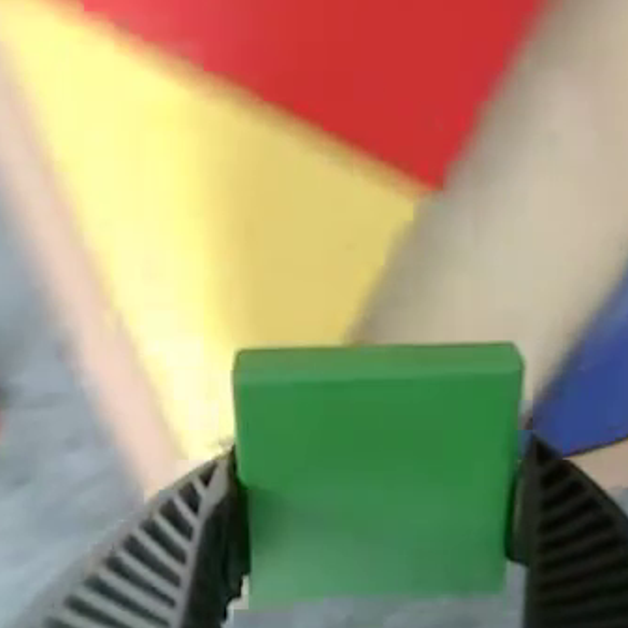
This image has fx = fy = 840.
(1) How much is the width of the green square at <376, 449>, in centimeters? Roughly is fine. Reply in plain English.
Solution: Width-wise, the green square at <376, 449> comes in at 4 cm.
(2) I want to know how far the large red triangle at <376, 28> is from the green square at <376, 449>. Use centimeters. Roughly is fine. Reply in plain English.
Solution: In the real scene, the large red triangle at <376, 28> and the green square at <376, 449> are separated by 6 cm, point to point.
(3) depth of the large red triangle at <376, 28>
Use centimeters. Roughly is fine. Reply in plain English.
Solution: The distance between the lens and the large red triangle at <376, 28> is 12 cm.
(4) i need the depth for the green square at <376, 449>
Use centimeters. Roughly is fine. Reply in plain English.
Solution: From where the picture was taken, the green square at <376, 449> is about 11 cm away.
